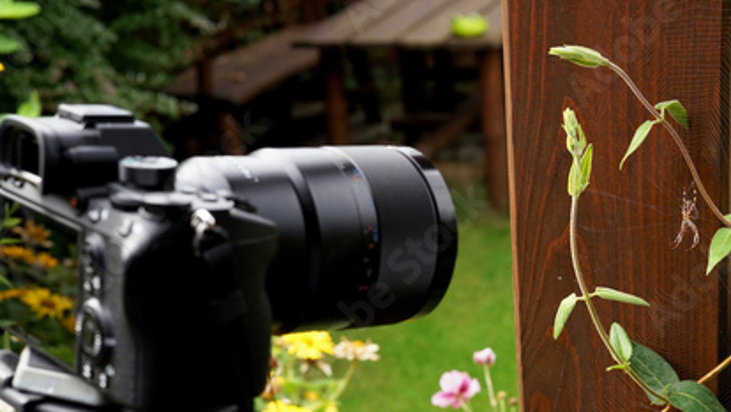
> Please estimate how far the black camera near 202,251 lies from the vine stem near 590,297. Report lengths in millimeters. Return JSON.
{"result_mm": 185}
> Give the depth of the camera lens near 343,228 relative to the camera. Report lengths in millimeters. Return JSON.
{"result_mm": 689}
> Tell me the distance from the camera to the black camera near 202,251. Report lengths in millimeters. Return JSON.
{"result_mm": 612}
> Which is further into the scene, the vine stem near 590,297 or the camera control dial near 94,342? Return JSON.
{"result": "vine stem"}
> how far is it the spider near 689,218 to the camera lens near 343,228
Report lengths in millimeters. Return JSON.
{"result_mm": 140}
> So how far is the spot at pixel 85,147 from the camera control dial near 94,342, in millimeters? Return JSON.
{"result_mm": 73}
